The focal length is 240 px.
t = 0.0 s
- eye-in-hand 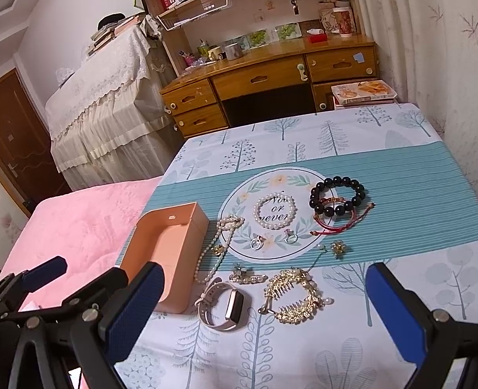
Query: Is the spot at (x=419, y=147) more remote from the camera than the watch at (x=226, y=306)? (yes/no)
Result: Yes.
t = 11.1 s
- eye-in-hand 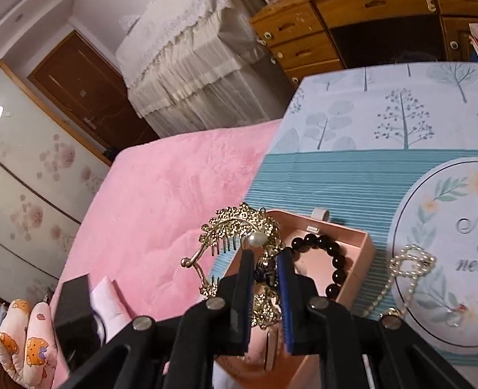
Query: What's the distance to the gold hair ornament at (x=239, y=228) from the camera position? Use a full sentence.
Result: The distance between the camera and the gold hair ornament at (x=239, y=228) comes out to 15 cm.
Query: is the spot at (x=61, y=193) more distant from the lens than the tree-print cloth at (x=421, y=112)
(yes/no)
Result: Yes.
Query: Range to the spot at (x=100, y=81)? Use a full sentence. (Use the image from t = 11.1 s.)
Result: The spot at (x=100, y=81) has a depth from the camera of 255 cm.
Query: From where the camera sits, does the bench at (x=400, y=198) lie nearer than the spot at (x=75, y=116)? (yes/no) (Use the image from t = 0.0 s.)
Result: Yes.
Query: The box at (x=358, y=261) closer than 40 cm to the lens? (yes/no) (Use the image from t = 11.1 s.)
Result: Yes.
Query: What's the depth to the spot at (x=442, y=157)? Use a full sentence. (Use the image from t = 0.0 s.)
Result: The depth at the spot at (x=442, y=157) is 30 cm.
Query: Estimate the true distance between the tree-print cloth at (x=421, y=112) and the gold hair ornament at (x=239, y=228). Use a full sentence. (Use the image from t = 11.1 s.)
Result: The actual distance between the tree-print cloth at (x=421, y=112) and the gold hair ornament at (x=239, y=228) is close to 30 cm.
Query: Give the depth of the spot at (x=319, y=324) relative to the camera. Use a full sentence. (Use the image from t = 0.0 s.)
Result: Seen from the camera, the spot at (x=319, y=324) lies at a depth of 22 cm.
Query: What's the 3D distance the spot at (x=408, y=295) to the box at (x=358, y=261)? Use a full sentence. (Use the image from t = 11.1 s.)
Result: The vector from the spot at (x=408, y=295) to the box at (x=358, y=261) has a length of 7 cm.
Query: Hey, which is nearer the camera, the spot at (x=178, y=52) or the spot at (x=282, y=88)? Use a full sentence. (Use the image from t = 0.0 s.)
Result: Between the spot at (x=178, y=52) and the spot at (x=282, y=88), the one that comes first in depth is the spot at (x=282, y=88).
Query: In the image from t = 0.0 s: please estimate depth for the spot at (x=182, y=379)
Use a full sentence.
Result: Measured from the camera, the spot at (x=182, y=379) is 22 cm away.
